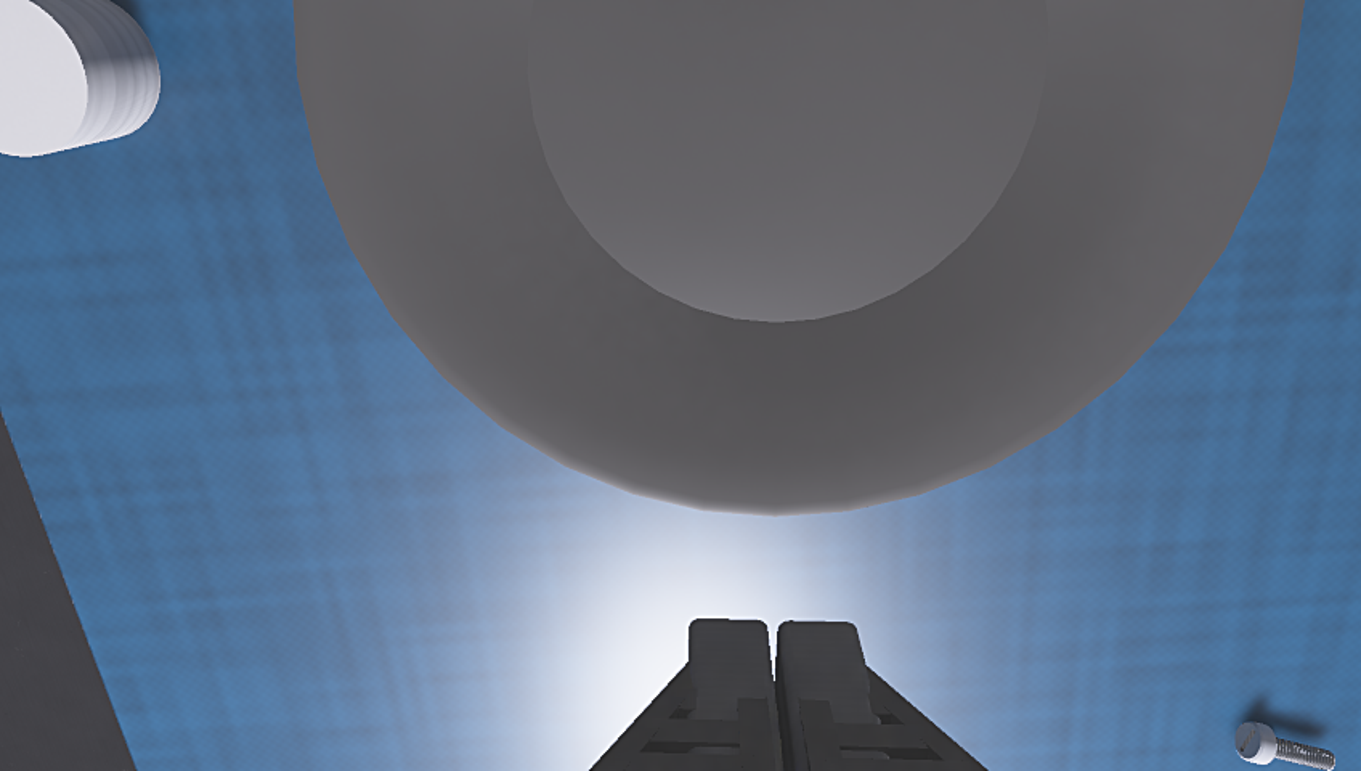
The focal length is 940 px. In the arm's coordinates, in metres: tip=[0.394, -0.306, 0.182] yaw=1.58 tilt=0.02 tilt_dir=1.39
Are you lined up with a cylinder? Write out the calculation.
Cylinder: at (71, 74)
Going straight down, the gripper lands at: (730, 406)
Error right in the picture ~ -0.110 m
Error up in the picture ~ 0.062 m
Picture right, in the arm's axes = (cos(yaw), sin(yaw)) = (cos(1.58), sin(1.58)) = (-0.009, 1.000)
Picture up, in the arm's axes = (-sin(yaw), cos(yaw)) = (-1.000, -0.009)
Move = error right * picture right + error up * picture up = -0.110 * (-0.009, 1.000) + 0.062 * (-1.000, -0.009) = (-0.061, -0.111) m
New position = tip + move = (0.394, -0.306) + (-0.061, -0.111) = (0.333, -0.417) m
Length of the move = sqrt((-0.061)**2 + (-0.111)**2) = 0.127 m
Lined up (within 0.02 m)? 0.127 >= 0.02, so no
